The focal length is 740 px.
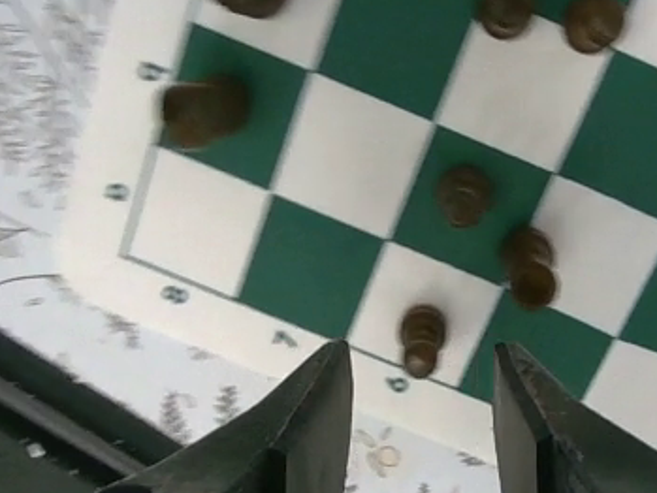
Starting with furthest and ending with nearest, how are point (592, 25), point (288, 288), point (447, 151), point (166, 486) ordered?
point (288, 288) > point (447, 151) > point (592, 25) > point (166, 486)

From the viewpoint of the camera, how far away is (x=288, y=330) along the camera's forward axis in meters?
0.233

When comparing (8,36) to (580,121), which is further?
(8,36)

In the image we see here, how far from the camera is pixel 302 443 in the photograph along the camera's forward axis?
97mm

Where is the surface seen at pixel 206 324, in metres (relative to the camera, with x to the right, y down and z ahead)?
(-0.038, 0.025, 0.238)

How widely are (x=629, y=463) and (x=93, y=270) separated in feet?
0.633

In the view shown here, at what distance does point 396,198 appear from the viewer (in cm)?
21.5

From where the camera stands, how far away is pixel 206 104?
0.189m

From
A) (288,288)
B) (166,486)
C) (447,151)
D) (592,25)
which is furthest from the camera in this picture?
(288,288)

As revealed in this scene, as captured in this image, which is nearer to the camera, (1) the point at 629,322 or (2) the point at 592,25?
(2) the point at 592,25

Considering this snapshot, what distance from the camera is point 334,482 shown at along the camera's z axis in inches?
4.98

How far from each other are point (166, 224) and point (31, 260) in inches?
1.87

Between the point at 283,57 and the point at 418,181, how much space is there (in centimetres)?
5.1

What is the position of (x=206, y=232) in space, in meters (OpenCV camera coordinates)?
(-0.036, -0.004, 0.229)

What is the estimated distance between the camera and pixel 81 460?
0.262 metres

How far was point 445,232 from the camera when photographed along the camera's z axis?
215 mm

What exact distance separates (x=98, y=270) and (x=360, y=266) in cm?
8.2

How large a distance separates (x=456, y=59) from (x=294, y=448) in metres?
0.138

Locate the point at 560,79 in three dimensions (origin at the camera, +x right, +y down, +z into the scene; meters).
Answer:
(0.063, -0.046, 0.197)

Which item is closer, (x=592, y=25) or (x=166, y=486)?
(x=166, y=486)

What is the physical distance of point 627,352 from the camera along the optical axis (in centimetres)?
21.3

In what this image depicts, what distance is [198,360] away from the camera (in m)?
0.243

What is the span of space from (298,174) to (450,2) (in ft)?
0.211
